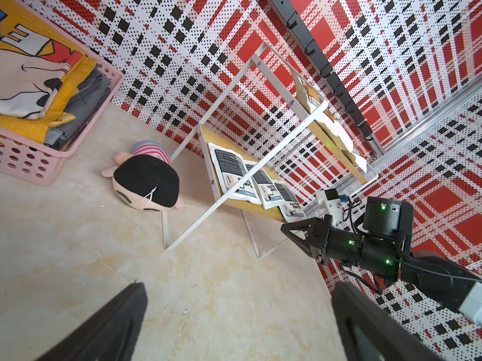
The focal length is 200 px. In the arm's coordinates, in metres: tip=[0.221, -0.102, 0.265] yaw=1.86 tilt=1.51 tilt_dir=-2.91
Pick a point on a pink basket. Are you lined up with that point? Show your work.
Pink basket: pixel (20, 154)
Where the gripper would land if lowered straight down: below the image
Gap right in the image: about -0.197 m
Gap up in the image: about 0.185 m
Image right, in the arm's axes = (cos(yaw), sin(yaw)) = (cos(1.86), sin(1.86)) = (-0.285, 0.958)
Image up, in the arm's axes = (-sin(yaw), cos(yaw)) = (-0.958, -0.285)
Move = gap right * image right + gap up * image up = -0.197 * (-0.285, 0.958) + 0.185 * (-0.958, -0.285) = (-0.121, -0.241) m
Target = tip + move = (0.221, -0.102) + (-0.121, -0.241) = (0.100, -0.343) m
Length of the move = sqrt((-0.121)^2 + (-0.241)^2) = 0.270 m
Lined up (within 0.02 m)? 0.270 >= 0.02, so no
